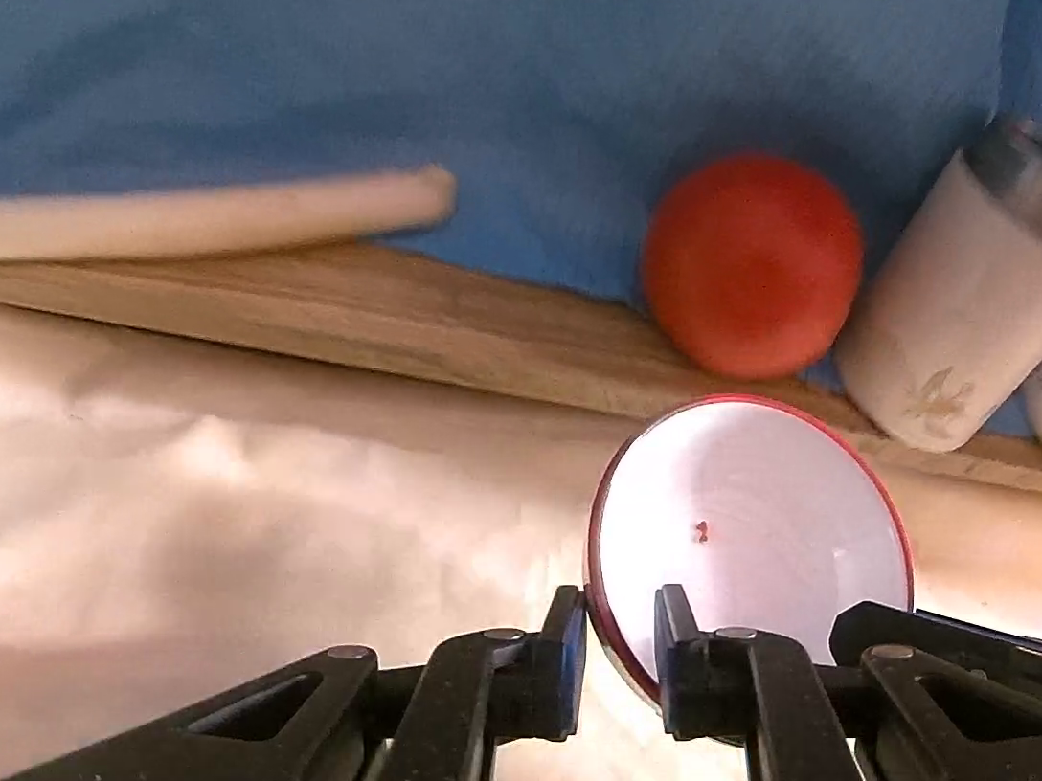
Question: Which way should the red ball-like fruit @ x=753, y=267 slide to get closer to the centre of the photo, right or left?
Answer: left

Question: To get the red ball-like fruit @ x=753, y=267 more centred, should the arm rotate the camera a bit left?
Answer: no

